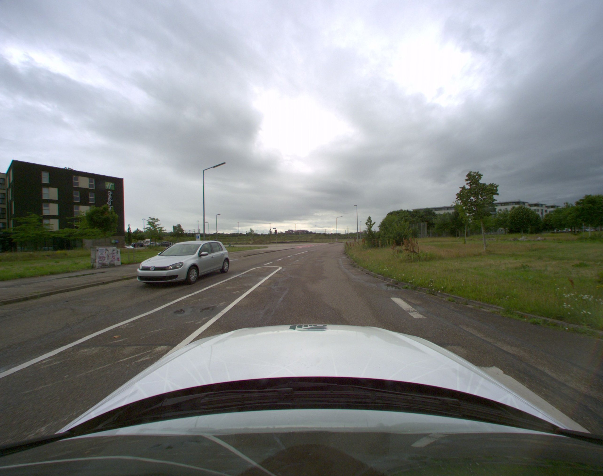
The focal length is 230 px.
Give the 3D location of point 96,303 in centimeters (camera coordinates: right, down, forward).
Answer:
(-471, 148, 536)

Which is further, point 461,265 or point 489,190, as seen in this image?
point 489,190

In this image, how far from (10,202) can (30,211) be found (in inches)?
285

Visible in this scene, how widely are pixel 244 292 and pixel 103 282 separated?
18.7ft

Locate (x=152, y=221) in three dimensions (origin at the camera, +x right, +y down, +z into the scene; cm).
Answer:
(-2554, -279, 3957)

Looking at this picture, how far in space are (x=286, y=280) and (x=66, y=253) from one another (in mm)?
26725

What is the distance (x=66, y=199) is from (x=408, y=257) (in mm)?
63113

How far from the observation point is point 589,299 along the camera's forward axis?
436 cm

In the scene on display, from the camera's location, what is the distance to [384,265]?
1020 cm

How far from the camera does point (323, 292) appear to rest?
6276 millimetres

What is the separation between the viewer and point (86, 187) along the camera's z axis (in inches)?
1918

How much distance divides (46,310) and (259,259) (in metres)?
11.8

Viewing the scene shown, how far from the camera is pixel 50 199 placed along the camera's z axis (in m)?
44.5

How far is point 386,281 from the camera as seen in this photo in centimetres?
779

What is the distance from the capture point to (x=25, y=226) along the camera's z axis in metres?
38.1

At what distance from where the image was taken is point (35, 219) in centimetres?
3714

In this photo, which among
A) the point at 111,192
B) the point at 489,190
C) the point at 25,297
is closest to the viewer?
the point at 25,297

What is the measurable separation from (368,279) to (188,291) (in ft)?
19.1

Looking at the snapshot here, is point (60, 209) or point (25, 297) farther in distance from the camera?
point (60, 209)

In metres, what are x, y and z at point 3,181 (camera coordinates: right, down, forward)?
(-61.81, -11.54, 48.56)

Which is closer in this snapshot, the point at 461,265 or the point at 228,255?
the point at 461,265

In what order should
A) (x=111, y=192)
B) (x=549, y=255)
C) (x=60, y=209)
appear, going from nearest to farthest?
(x=549, y=255), (x=60, y=209), (x=111, y=192)

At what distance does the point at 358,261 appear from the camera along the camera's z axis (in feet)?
42.2
